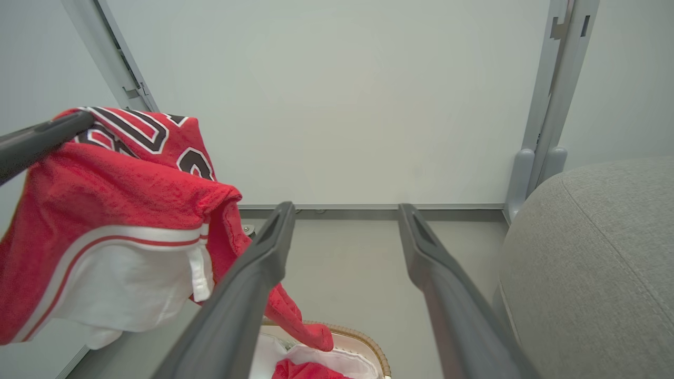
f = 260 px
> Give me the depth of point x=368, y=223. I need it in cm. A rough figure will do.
81
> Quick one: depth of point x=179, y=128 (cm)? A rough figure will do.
22
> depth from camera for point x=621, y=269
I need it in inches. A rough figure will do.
9
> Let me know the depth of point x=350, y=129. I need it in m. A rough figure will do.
0.65
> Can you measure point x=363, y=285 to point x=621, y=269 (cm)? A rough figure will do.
48
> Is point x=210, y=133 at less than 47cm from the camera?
No
